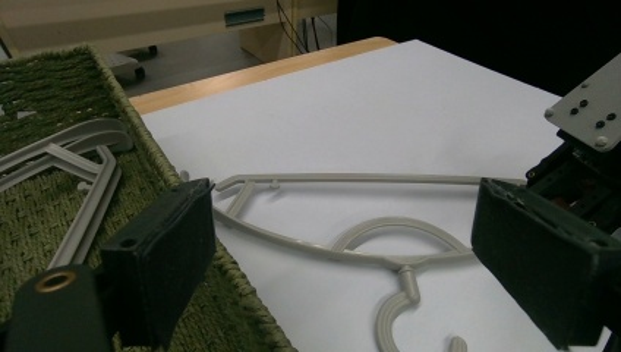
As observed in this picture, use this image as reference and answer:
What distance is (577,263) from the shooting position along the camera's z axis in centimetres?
6.2

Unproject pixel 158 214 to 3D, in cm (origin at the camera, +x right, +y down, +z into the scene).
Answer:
(-3.5, 0.9, 7.4)

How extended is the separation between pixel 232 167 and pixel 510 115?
0.42 m

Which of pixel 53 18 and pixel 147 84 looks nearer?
pixel 53 18

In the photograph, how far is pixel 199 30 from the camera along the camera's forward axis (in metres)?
1.46

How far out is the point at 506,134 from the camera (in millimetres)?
440

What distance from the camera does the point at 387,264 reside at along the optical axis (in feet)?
0.88

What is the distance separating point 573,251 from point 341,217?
251 mm

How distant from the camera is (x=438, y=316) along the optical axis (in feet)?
0.80

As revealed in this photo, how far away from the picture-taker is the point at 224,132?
1.327 ft

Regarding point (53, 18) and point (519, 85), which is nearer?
point (519, 85)

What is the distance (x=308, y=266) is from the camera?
0.883ft

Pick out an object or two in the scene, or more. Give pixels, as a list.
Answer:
- hanger (352,176)

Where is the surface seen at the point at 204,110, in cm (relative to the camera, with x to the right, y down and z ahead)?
(-14.8, -9.0, 44.0)

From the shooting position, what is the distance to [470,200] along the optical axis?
0.34 m

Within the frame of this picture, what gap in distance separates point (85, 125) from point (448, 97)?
0.50 m

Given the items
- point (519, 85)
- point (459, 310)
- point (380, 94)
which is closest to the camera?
point (459, 310)

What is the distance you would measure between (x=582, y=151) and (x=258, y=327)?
272mm
